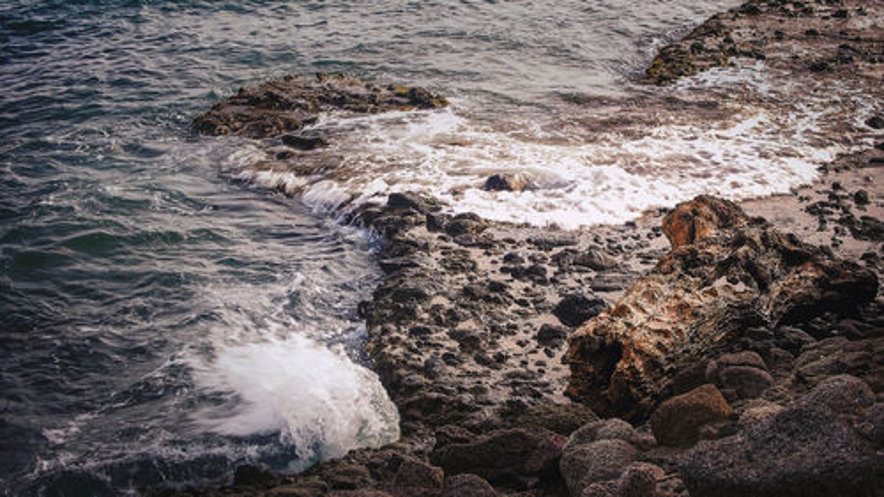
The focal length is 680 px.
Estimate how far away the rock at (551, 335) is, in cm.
714.5
